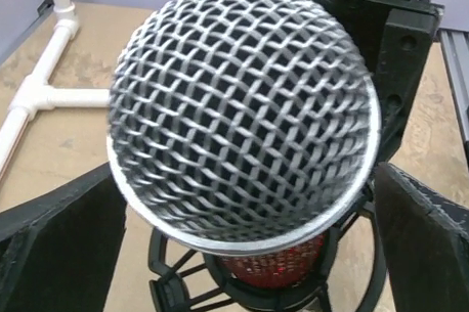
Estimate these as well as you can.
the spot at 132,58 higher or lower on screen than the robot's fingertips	higher
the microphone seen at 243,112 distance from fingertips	8.1cm
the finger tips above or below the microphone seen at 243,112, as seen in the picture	below
